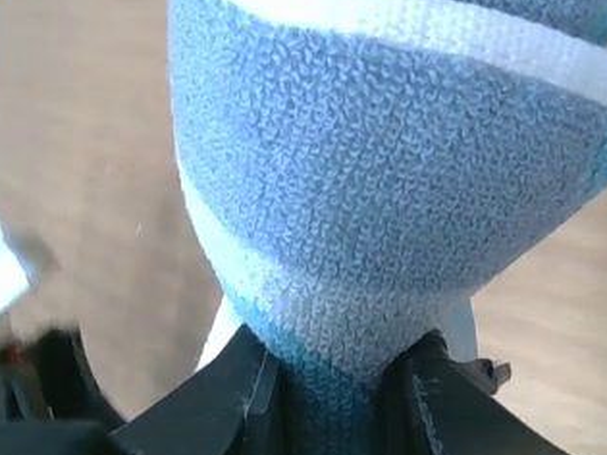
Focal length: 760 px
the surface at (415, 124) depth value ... 0.08 meters
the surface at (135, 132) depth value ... 0.55 meters
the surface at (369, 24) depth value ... 0.08 meters
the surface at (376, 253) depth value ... 0.10 meters
